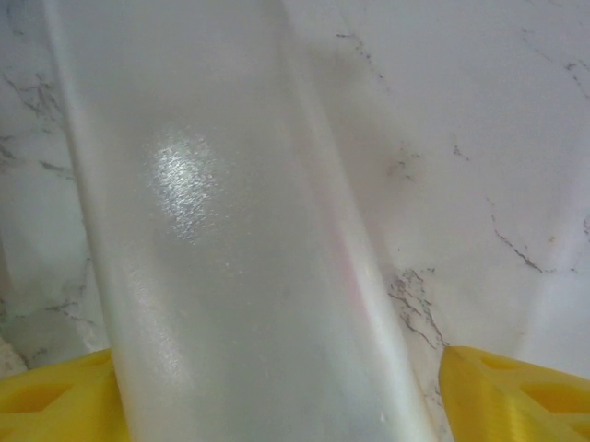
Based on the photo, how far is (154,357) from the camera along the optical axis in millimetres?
81

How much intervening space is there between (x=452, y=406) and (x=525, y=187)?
0.076 meters

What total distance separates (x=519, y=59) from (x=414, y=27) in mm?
39

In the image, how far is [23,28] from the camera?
0.141 metres

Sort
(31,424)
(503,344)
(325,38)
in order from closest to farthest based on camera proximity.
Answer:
(31,424), (503,344), (325,38)

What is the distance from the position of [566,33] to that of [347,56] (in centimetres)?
7.8

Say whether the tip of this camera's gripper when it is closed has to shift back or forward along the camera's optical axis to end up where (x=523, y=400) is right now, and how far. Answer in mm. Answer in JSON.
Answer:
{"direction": "back", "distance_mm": 30}

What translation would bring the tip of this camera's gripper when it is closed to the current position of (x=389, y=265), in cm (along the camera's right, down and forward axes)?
(3.0, -2.2, 2.5)

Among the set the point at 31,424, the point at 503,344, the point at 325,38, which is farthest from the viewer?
the point at 325,38

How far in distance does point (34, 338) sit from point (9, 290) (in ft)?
0.063

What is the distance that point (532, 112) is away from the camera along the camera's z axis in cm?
12.4

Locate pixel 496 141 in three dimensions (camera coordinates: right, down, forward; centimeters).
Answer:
(6.9, -2.8, 12.3)

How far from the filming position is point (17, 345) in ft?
0.394

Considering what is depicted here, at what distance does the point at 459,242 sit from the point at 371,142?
44 millimetres

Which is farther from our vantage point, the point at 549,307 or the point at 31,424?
the point at 549,307

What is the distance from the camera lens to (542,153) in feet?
0.398

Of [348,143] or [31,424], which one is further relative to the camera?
[348,143]

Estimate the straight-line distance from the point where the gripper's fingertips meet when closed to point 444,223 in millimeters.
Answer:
66

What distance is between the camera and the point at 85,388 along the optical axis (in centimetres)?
6.7

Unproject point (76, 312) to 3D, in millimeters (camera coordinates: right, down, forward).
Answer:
(-74, 30, 121)

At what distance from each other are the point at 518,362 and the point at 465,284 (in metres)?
0.039

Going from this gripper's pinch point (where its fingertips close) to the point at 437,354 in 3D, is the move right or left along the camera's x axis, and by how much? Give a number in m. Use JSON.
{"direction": "right", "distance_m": 0.044}

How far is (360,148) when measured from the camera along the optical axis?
0.411 ft

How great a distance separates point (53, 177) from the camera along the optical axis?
130 millimetres

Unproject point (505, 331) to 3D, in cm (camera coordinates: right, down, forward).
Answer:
(6.6, 3.4, 11.2)

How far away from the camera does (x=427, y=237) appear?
0.119 m

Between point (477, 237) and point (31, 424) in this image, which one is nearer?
point (31, 424)
